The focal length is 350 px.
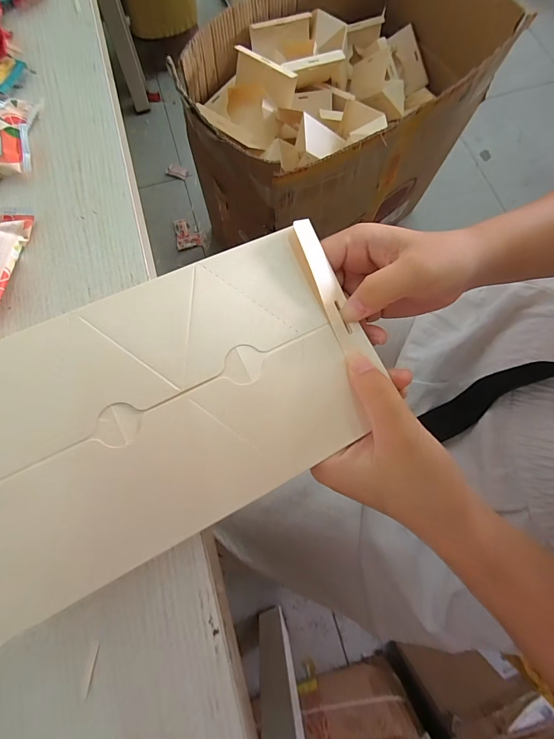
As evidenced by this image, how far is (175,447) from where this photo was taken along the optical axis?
0.608 ft

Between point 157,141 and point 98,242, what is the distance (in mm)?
1065

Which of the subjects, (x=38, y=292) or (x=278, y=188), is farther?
(x=278, y=188)

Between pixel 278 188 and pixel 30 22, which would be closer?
pixel 30 22

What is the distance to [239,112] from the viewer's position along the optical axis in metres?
0.600

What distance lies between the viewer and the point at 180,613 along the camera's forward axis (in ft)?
0.628

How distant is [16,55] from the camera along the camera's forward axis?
24.7 cm

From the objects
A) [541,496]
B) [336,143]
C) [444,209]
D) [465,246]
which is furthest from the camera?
[444,209]

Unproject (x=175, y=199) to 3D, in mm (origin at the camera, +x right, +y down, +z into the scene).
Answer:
(-321, -537, 1017)

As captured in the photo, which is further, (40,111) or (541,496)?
(541,496)

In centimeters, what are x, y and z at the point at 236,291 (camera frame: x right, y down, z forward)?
(-2.4, -4.7, 19.8)

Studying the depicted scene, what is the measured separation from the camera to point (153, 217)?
3.223 ft

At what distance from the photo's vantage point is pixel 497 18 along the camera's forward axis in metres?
0.552

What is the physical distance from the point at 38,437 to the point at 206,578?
0.358 ft

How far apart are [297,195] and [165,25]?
0.929 metres

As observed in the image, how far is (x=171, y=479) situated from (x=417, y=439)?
0.413 ft

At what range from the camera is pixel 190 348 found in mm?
188

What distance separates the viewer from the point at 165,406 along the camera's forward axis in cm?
18.4

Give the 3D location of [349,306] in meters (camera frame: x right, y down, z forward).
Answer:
(0.041, -0.040, 0.209)

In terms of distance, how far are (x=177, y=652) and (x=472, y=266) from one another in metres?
0.259

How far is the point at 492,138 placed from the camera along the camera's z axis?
3.451ft

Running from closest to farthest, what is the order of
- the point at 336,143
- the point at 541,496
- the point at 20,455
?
the point at 20,455 < the point at 541,496 < the point at 336,143

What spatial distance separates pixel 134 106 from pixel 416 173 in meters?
0.956
